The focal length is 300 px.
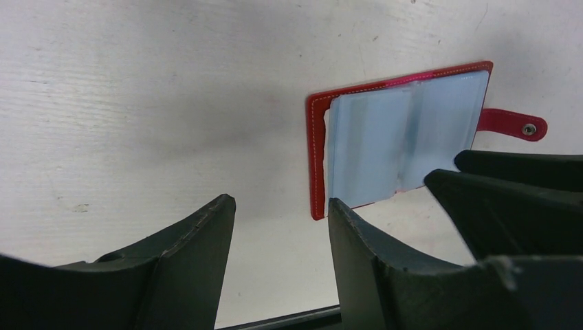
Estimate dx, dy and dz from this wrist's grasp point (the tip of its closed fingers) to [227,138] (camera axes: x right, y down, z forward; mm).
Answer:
(-34, -36, 38)

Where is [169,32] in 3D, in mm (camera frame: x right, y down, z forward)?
(-61, -69, 149)

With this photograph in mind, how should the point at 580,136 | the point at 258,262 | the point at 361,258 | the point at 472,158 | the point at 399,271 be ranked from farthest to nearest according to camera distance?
the point at 580,136, the point at 258,262, the point at 472,158, the point at 361,258, the point at 399,271

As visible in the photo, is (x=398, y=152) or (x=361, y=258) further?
(x=398, y=152)

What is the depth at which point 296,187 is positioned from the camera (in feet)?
0.741

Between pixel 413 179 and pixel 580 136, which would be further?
pixel 580 136

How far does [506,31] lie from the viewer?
8.99 inches

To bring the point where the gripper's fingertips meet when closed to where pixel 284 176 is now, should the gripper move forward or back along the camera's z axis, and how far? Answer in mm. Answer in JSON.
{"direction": "forward", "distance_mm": 68}

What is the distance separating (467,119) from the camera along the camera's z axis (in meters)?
0.252

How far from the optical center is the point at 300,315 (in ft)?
1.010

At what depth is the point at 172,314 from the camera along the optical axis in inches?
2.95

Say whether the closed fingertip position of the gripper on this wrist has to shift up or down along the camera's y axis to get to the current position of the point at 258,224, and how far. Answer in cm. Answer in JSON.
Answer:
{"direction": "down", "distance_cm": 2.6}

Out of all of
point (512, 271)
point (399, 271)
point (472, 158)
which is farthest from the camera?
point (472, 158)

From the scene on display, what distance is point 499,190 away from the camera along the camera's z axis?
16.2cm

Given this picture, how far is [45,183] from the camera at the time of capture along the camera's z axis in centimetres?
16.1

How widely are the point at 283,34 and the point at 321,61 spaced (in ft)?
0.098

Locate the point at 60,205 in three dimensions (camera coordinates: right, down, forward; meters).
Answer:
(-0.132, 0.021, 0.169)

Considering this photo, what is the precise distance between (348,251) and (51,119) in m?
0.157

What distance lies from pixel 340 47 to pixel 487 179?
118mm

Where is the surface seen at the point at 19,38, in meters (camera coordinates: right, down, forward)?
(-0.119, -0.057, 0.130)

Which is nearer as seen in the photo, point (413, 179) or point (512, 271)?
point (512, 271)

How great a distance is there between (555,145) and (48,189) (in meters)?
0.465

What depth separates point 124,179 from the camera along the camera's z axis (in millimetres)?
176

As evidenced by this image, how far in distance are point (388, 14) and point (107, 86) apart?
0.169 m

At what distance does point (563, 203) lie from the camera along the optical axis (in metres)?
0.141

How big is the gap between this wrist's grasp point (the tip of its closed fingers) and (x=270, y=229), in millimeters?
93

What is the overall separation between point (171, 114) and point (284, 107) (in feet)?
0.225
